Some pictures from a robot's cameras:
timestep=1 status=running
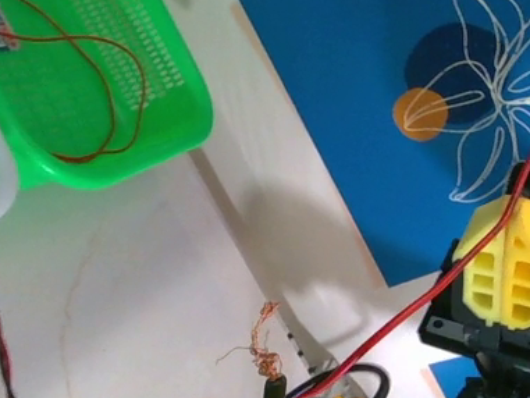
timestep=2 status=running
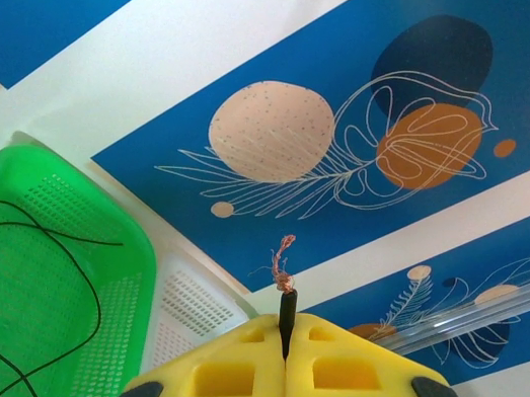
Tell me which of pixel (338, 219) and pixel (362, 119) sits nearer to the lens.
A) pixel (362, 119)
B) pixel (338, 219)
A)

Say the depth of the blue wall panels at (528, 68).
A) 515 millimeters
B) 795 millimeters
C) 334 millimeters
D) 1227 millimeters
A)

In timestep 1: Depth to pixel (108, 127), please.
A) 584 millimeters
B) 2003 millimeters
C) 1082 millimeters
A)

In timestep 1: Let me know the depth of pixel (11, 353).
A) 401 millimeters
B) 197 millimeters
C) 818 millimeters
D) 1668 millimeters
A)

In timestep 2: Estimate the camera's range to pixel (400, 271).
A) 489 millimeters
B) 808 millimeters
B)

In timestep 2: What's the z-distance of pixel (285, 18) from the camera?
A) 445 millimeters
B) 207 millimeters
A)

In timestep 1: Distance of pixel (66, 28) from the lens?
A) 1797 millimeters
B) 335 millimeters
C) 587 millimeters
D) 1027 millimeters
C)

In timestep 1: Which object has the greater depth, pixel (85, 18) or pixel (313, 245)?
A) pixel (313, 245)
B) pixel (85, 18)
A)

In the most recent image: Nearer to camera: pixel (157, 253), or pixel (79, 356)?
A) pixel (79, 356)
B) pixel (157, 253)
A)

